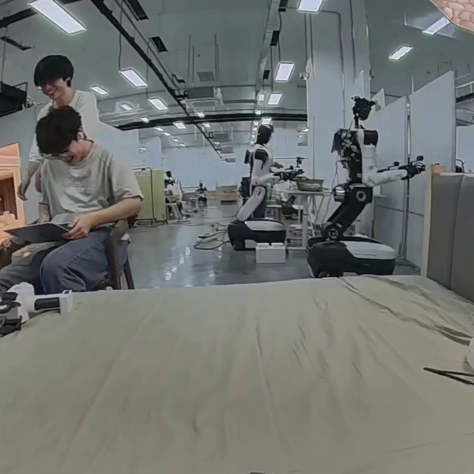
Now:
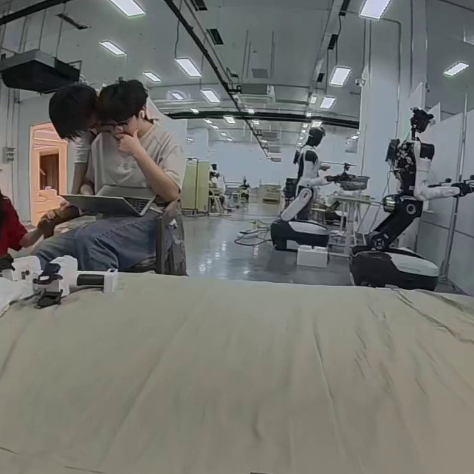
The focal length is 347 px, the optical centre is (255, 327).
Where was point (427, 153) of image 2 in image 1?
[371, 140]
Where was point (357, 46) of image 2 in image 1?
[299, 40]
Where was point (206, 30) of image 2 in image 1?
[149, 39]
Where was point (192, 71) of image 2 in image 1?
[138, 81]
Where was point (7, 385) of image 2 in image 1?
out of view
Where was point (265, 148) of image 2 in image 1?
[218, 149]
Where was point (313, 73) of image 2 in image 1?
[258, 71]
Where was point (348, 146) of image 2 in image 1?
[300, 139]
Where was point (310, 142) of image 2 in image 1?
[259, 140]
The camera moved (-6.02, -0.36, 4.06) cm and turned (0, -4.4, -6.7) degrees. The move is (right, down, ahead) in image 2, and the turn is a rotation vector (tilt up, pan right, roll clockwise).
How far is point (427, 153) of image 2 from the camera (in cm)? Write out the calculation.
In image 1: (371, 140)
Lens distortion: too large to triangulate
Estimated depth ≈ 206.4 cm
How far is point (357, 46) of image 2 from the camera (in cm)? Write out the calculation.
In image 1: (299, 40)
Lens distortion: too large to triangulate
Estimated depth ≈ 488.8 cm
